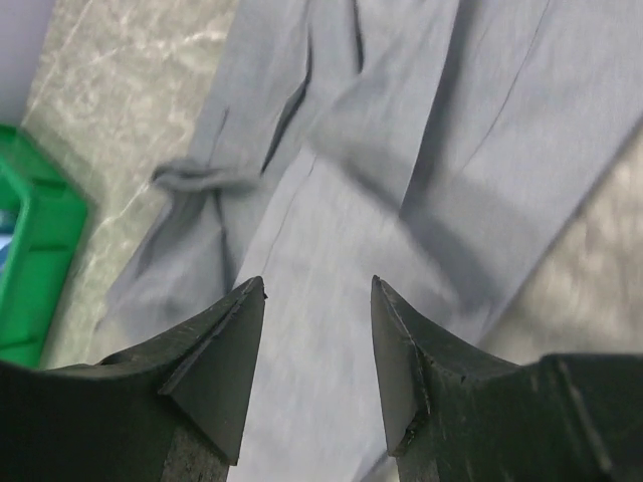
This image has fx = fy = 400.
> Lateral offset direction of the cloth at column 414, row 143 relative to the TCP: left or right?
Right
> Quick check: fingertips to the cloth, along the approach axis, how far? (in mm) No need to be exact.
97 mm
